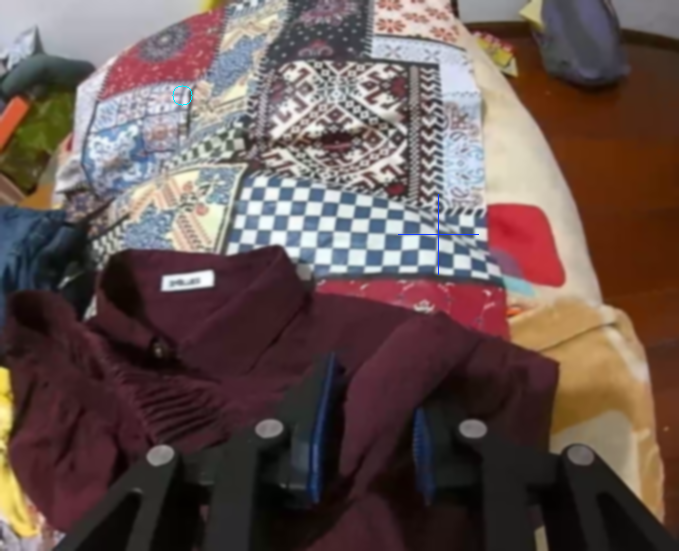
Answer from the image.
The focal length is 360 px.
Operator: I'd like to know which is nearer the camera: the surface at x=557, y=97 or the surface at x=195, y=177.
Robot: surface at x=195, y=177
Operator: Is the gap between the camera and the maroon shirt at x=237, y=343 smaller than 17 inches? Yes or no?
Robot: Yes
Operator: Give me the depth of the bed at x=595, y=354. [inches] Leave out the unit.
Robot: 8.7
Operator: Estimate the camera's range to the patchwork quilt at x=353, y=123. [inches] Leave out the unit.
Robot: 14.8
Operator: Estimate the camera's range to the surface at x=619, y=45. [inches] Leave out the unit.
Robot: 28.6
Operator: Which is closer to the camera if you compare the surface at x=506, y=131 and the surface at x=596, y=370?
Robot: surface at x=596, y=370
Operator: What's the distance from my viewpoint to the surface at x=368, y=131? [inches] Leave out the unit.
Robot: 15.1
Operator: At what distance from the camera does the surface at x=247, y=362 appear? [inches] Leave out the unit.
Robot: 10.7
